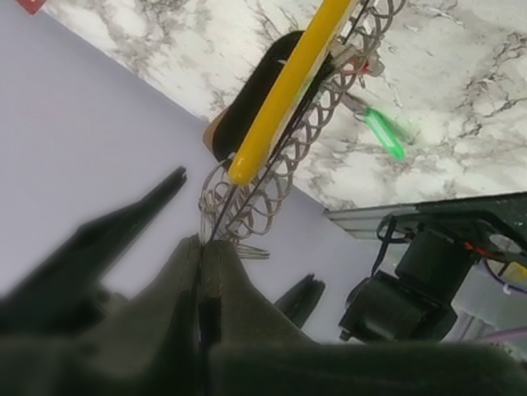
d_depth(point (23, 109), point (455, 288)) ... 21 centimetres
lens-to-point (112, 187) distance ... 76 centimetres
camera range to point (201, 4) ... 41 centimetres
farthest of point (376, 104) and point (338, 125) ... Point (338, 125)
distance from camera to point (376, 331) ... 51 centimetres
